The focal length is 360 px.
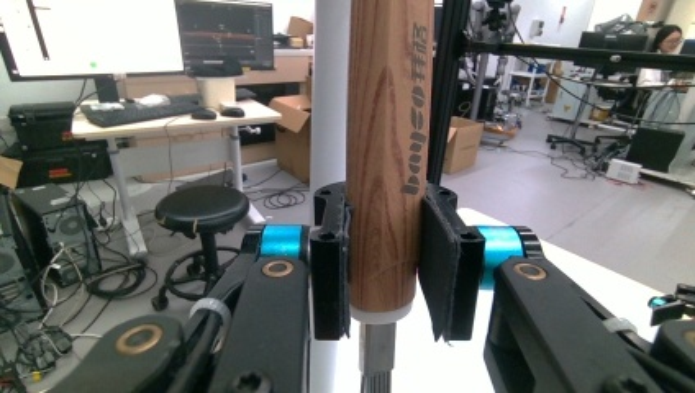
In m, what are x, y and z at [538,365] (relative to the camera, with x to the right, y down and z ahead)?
(0.029, 0.026, 0.054)

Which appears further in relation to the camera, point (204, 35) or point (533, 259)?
point (204, 35)

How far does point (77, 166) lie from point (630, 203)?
395.9cm

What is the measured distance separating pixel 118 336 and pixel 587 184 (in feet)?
11.615

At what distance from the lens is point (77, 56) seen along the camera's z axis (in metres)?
1.390

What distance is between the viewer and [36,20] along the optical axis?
1.287 meters

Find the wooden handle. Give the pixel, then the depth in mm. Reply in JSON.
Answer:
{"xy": [387, 148], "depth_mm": 91}

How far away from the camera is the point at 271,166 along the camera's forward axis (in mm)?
2949

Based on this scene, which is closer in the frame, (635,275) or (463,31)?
(463,31)

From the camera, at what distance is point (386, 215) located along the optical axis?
0.304 feet

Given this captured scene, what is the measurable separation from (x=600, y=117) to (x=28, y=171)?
571.5cm

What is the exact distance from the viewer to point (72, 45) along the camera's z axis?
1.370 m

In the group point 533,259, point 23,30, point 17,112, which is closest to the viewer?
point 533,259

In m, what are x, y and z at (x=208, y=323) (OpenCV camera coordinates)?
(-0.024, 0.022, 0.061)

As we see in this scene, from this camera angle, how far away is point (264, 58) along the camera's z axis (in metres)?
1.937

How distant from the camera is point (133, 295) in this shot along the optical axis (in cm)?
147.0

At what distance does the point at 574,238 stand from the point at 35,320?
103.05 inches

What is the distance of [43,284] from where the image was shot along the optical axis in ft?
4.242
